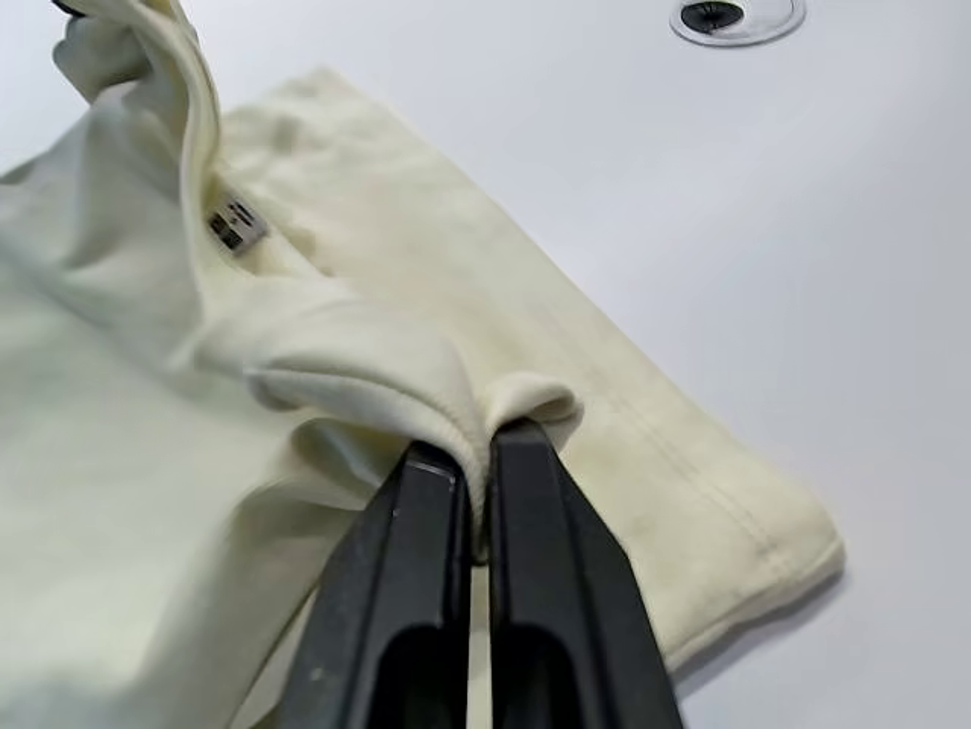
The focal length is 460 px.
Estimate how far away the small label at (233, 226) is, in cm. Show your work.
Real size ≈ 1.9 cm
Endpoints: (220, 240), (251, 209)
Size in pixels = √((251 − 220)² + (240 − 209)²) = 44 px
Distance from the camera = focal length × real size ÷ size in pixels = 460 × 1.9 ÷ 44 = 19.9 cm
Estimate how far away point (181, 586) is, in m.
0.13
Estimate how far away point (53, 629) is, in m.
0.13
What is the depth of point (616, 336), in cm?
15.1
